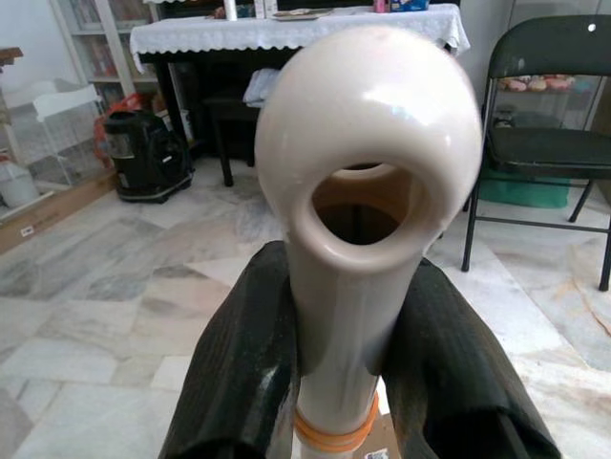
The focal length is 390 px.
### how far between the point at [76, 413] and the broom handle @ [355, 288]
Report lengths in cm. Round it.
114 centimetres

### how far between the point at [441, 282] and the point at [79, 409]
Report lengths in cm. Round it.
114 centimetres

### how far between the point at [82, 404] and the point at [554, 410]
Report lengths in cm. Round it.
113 centimetres

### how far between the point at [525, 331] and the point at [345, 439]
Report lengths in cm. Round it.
118 centimetres

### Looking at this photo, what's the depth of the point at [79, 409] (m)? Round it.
0.95 metres

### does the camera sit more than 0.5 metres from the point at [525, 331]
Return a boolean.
true

